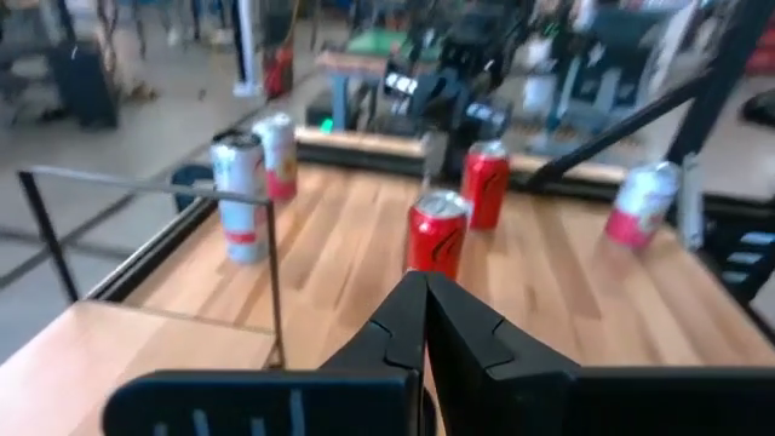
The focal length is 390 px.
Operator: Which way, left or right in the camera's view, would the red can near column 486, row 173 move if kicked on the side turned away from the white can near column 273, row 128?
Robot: left
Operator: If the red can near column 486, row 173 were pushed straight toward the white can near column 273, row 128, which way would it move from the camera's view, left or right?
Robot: left
